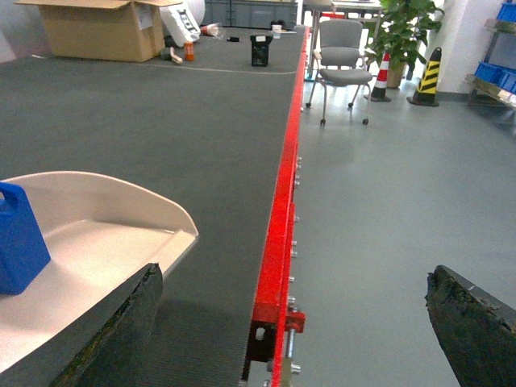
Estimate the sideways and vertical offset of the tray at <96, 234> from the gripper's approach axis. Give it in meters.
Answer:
left 0.186 m; down 0.129 m
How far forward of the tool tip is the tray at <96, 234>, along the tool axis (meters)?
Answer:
about 0.195 m
